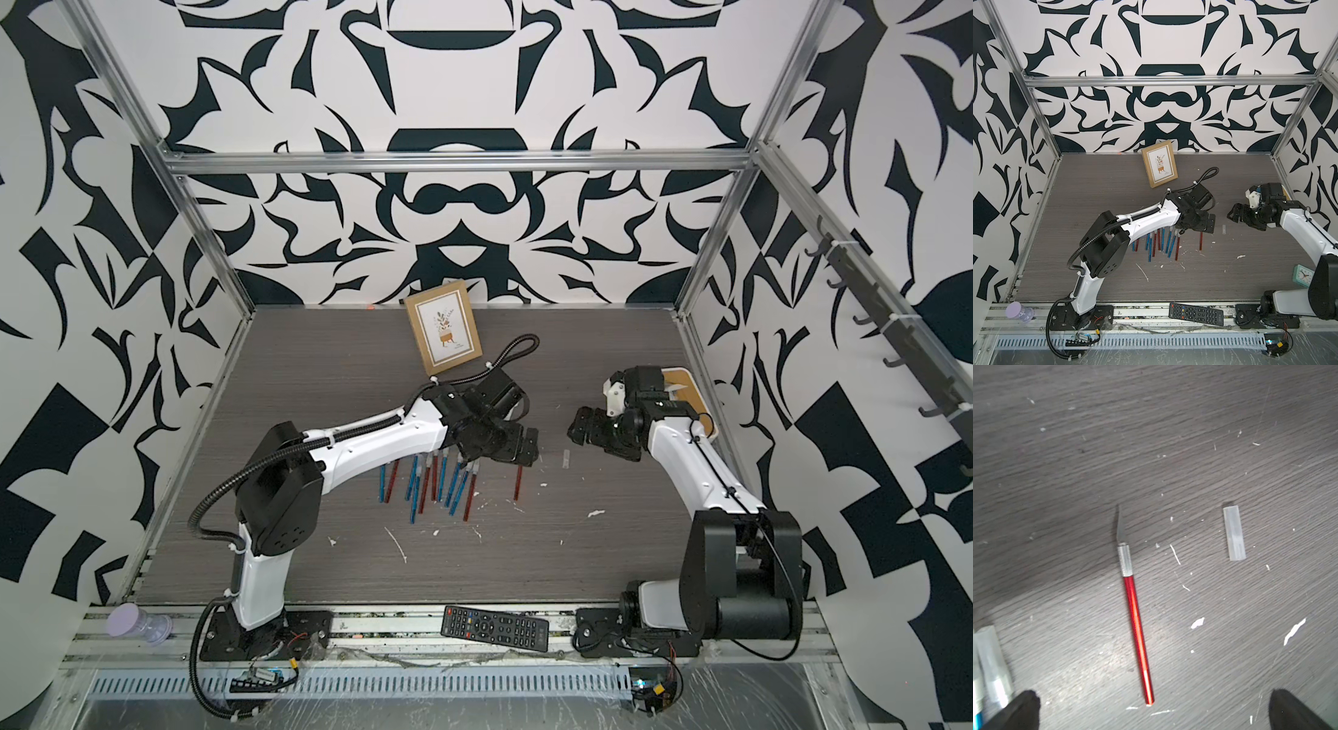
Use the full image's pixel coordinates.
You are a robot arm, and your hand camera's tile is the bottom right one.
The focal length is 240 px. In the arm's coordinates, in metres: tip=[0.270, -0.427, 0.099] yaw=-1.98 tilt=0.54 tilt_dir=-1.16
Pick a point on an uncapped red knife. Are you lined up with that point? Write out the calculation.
Uncapped red knife: pixel (1137, 638)
Going straight down, the gripper lands at: (1106, 638)
Gap right in the image ≈ 0.020 m
Gap up in the image ≈ -0.002 m
Image right, in the arm's axes = (cos(yaw), sin(yaw)) = (cos(-1.98), sin(-1.98)) = (-0.398, -0.917)
Image up, in the arm's axes = (-sin(yaw), cos(yaw)) = (0.917, -0.398)
Move = gap right · image right + gap up · image up = 0.020 · (-0.398, -0.917) + (-0.002) · (0.917, -0.398) = (-0.010, -0.018) m
New position = tip + move = (0.270, -0.427) + (-0.010, -0.018) = (0.260, -0.445) m
Length of the move = √((-0.010)² + (-0.018)²) = 0.021 m
Lined up (within 0.02 m)? 0.021 ≥ 0.02, so no
